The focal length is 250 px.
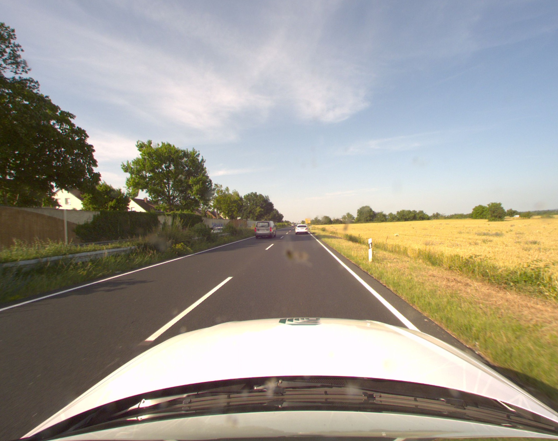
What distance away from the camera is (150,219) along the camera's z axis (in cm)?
3372

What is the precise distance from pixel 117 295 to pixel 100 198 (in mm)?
25534

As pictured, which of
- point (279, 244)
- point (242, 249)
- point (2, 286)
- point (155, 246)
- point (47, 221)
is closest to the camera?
point (2, 286)

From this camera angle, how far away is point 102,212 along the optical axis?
25.9 metres

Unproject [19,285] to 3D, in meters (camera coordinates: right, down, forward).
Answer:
(-5.80, 1.45, 6.06)

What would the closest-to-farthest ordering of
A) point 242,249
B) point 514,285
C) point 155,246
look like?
point 514,285 < point 155,246 < point 242,249

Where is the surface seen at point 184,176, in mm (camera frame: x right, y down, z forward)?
(-19186, -8917, 53282)

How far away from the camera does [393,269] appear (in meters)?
7.96

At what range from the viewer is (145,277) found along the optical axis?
7.75m

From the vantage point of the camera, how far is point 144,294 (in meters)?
5.82

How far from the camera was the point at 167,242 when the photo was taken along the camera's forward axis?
13.5 meters

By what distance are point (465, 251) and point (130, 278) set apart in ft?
47.6

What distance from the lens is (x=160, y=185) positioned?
5467 cm

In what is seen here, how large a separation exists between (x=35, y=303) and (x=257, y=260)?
6.61 metres

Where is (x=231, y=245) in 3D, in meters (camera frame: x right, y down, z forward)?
(-3.38, 1.82, 18.46)

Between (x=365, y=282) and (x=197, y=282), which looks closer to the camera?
(x=365, y=282)

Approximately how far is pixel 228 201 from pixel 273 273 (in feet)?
232

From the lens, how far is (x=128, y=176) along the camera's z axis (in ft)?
153

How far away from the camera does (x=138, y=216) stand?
103ft

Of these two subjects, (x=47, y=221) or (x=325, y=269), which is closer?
(x=325, y=269)

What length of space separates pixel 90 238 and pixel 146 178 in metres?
25.9

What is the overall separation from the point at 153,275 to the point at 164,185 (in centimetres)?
4697

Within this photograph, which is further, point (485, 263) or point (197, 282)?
point (485, 263)
